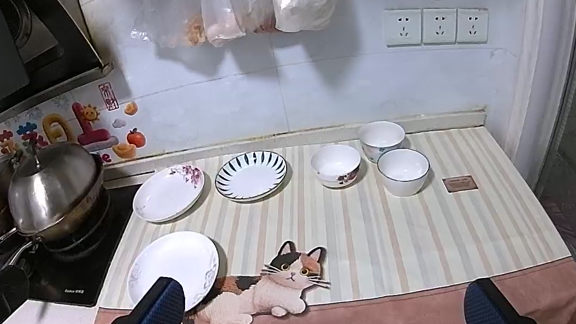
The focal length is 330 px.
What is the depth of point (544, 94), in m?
0.653
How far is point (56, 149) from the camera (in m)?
0.586
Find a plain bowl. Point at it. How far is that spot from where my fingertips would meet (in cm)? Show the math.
Where the fingertips would meet: pixel (331, 272), depth ≈ 12.9 cm
Plain bowl: pixel (403, 170), depth ≈ 70.8 cm
Forward = object depth - fingertip depth = 70.8 - 12.9 = 57.9 cm
Right of the fingertips ≈ 16.1 cm
Down from the fingertips ≈ -5.7 cm
Distance = √(forward² + right² + down²) = √(57.9² + 16.1² + (-5.7)²) = 60.4 cm
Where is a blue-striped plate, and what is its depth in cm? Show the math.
Position in the image: (250, 175)
Edge pixels: (214, 183), (287, 170)
Size in the image = √((287 - 214)² + (183 - 170)²) = 74 px
Actual size ≈ 18.3 cm
Distance = focal length · actual size / size in the image = 330 · 18.3 / 74 = 81.6 cm
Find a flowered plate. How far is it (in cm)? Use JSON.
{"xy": [168, 193], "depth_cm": 79.5}
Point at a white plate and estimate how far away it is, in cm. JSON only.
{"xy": [174, 268], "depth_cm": 60.5}
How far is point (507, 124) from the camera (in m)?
0.824
